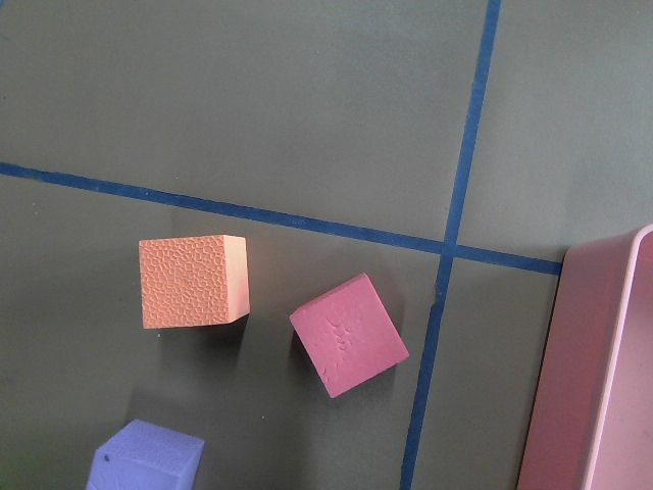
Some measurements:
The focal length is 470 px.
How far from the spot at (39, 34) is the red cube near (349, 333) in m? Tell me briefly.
0.352 meters
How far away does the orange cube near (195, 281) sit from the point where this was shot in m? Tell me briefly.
0.318 meters or so.
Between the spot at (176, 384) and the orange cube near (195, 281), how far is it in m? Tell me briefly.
Somewhere around 0.112 meters.
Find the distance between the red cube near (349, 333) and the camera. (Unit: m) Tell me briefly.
0.315 meters from the camera.
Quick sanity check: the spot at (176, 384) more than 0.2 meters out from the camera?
yes
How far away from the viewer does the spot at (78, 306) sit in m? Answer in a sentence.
The camera is 0.384 meters from the spot at (78, 306).
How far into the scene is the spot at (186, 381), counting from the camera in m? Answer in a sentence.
The spot at (186, 381) sits about 0.379 meters away.
